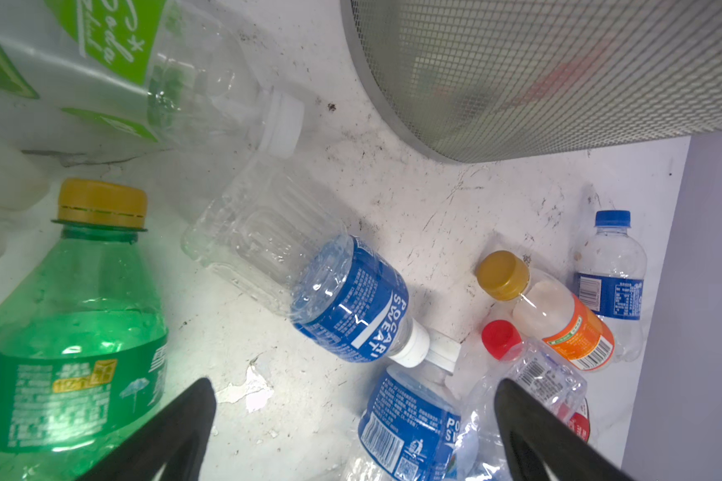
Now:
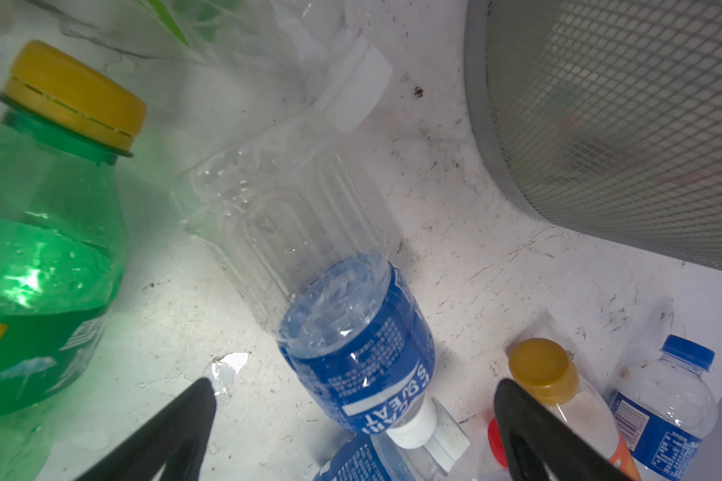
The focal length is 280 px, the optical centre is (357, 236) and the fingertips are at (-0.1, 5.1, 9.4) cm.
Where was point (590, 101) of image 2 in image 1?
[445, 72]
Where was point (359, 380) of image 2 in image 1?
[354, 318]
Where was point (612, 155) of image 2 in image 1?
[481, 98]
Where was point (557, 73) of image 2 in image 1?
[417, 61]
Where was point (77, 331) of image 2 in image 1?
[154, 356]
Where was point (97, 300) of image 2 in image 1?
[161, 332]
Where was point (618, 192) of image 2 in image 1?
[498, 122]
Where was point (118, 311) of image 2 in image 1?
[166, 352]
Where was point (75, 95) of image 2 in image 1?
[105, 202]
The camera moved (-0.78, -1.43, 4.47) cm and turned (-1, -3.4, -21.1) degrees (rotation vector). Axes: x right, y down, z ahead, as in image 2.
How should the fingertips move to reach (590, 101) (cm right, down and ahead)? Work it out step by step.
Same point in image 1: (445, 72)
Lens distortion: small, but non-square pixels can throw off triangulation
Depth by eye ≈ 10.9 cm
Right of the camera ≈ 9.1 cm
Down from the camera ≈ -4.9 cm
From the fingertips = (right, down, depth) - fingertips = (9.1, -4.9, 10.9) - (-0.1, 5.1, 9.4) = (9.2, -10.0, 1.5) cm
Would the fingertips close on that exact spot? no
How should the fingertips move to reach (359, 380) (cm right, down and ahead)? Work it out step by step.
Same point in image 1: (354, 318)
Lens distortion: small
With the camera's turn undone = (354, 318) rotated by (1, 3.4, 21.1) degrees = (342, 309)
Parallax in y = 309 - 380 = -71 px
Pixels from centre = 309 - 236 = 73 px
Depth = (focal length * move down - pixels from centre * move ahead) / parallax = (280 * (-1.43) - 73 * 4.47) / (-71) = (-400.4 - 326.31) / (-71) = -726.71 / (-71) = 10.2 cm
Right of the camera ≈ 0.1 cm
Down from the camera ≈ 4.9 cm
From the fingertips = (right, down, depth) - fingertips = (0.1, 4.9, 10.2) - (-0.1, 5.1, 9.4) = (0.2, -0.2, 0.8) cm
Would the fingertips close on that exact spot? maybe
